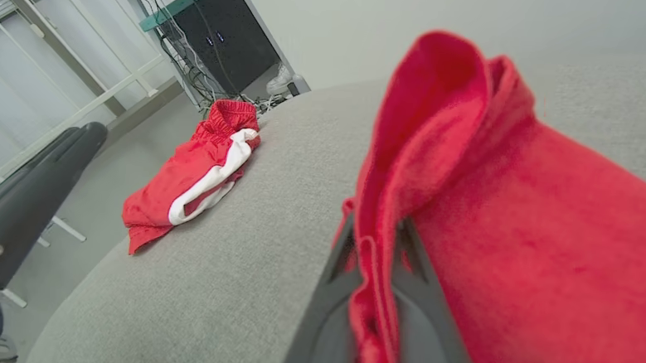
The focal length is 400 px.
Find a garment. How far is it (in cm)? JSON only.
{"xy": [191, 183], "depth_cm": 41.2}
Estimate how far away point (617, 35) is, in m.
0.55
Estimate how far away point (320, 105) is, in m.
0.52
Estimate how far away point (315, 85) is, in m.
1.07
